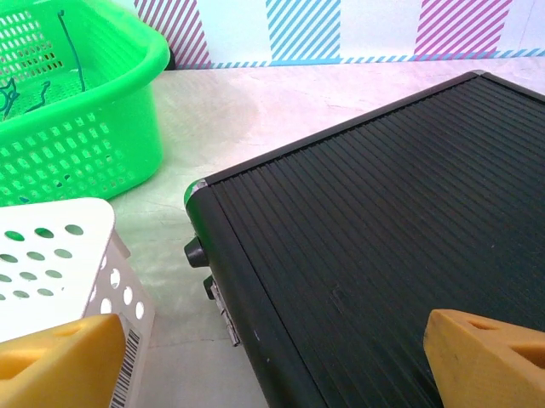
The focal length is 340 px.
Query: The perforated basket near (89,144) — how much sideways and how much up or down to line up? Give it in cm. Just the number. Positive means left and down.
Result: 11.7, -1.3
Query: Robot, how far are your fingertips from the white basket near (77,272)? Give it in cm. Just the number.
Result: 7.4
Query: How far in the gripper's pointing direction does the perforated basket near (89,144) lie beyond the fingertips? Give it in cm. Just the number.
Result: 14.1
